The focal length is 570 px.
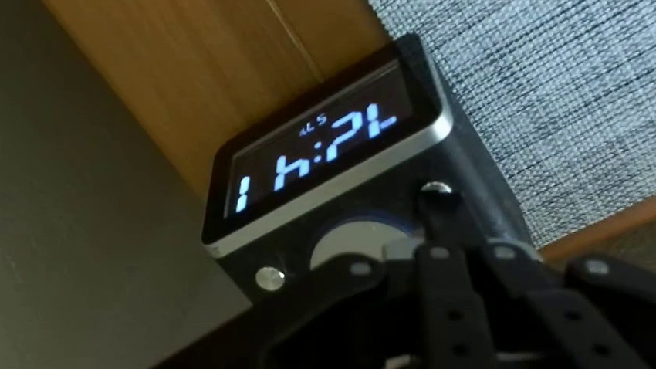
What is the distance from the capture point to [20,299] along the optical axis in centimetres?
45.2

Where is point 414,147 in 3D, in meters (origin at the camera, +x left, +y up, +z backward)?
(-0.027, 0.012, -0.178)

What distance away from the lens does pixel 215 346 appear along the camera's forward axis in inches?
3.87

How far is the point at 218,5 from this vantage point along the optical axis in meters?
0.22

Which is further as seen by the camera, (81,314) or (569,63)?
(81,314)

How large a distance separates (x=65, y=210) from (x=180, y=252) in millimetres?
163

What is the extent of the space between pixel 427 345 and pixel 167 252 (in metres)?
0.58

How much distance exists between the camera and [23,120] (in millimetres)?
497

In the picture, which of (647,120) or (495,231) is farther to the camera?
(647,120)

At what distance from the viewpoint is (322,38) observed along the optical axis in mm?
226

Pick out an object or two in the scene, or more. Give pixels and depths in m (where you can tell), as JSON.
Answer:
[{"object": "large round pale button", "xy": [346, 240], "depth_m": 0.192}, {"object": "small silver button", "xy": [435, 187]}, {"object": "grey woven mat", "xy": [622, 31], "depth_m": 0.211}, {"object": "alarm clock", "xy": [346, 176], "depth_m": 0.186}]

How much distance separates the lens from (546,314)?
9.8 cm

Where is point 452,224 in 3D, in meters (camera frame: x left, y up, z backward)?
(-0.032, -0.010, -0.144)

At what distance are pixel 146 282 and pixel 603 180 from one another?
47.4cm

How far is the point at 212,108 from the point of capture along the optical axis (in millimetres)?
245

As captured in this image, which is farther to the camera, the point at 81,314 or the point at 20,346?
the point at 81,314

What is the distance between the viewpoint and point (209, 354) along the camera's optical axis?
9.7 centimetres

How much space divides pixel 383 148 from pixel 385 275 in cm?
6.8
